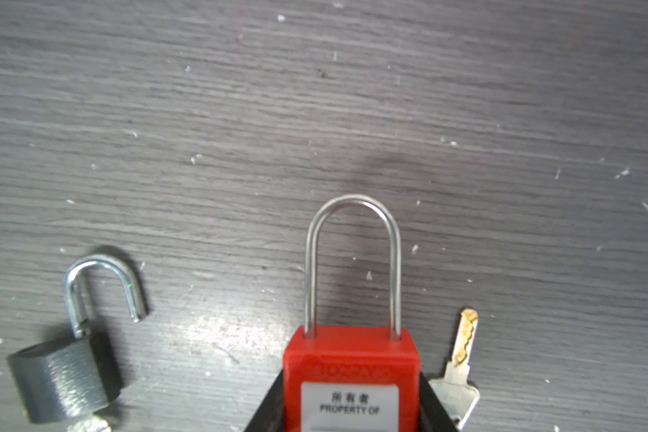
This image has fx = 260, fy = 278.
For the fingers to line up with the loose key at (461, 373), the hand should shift 1.9 inches to the right.
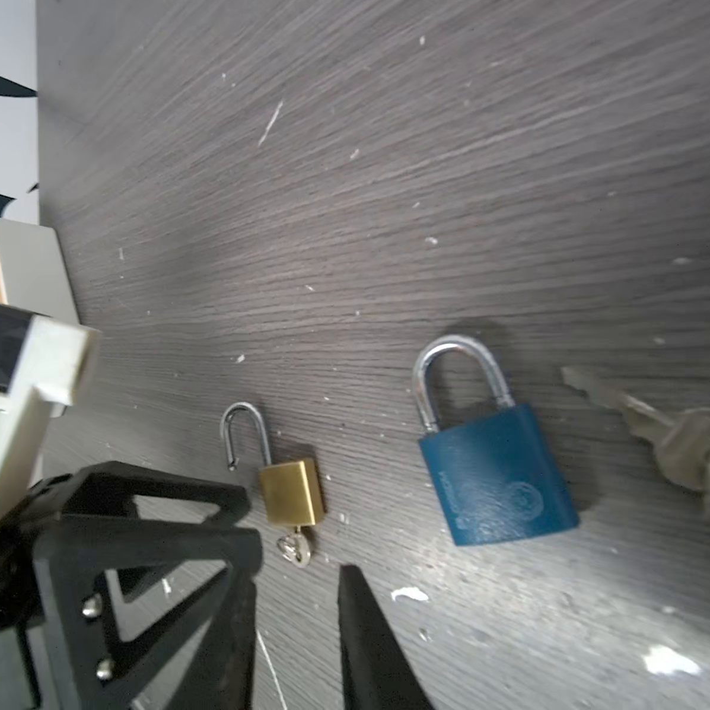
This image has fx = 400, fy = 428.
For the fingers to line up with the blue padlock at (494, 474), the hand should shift 2.4 inches to the right.
